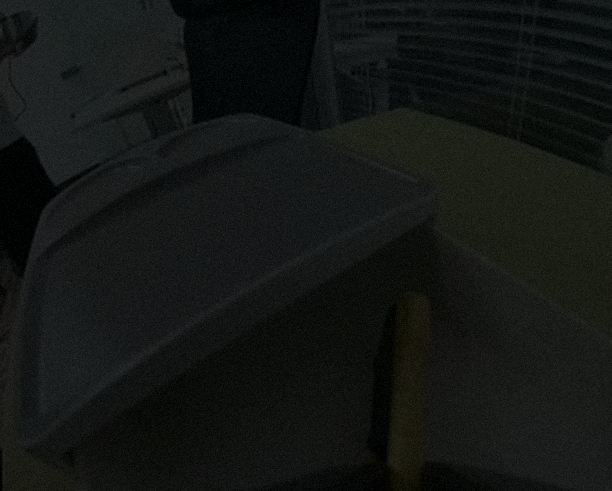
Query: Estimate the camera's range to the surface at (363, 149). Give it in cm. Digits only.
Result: 42
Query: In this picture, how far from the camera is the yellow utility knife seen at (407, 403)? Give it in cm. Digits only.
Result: 10
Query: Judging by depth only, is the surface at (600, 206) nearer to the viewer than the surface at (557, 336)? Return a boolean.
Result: False
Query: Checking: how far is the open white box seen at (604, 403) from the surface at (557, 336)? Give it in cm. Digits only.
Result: 3
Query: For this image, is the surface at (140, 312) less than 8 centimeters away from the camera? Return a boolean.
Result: False
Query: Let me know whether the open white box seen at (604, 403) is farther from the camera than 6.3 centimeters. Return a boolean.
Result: True
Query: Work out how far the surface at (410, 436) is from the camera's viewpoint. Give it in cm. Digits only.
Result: 10
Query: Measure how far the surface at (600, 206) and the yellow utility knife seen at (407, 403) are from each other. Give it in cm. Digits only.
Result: 29
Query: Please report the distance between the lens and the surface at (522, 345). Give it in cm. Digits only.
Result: 12
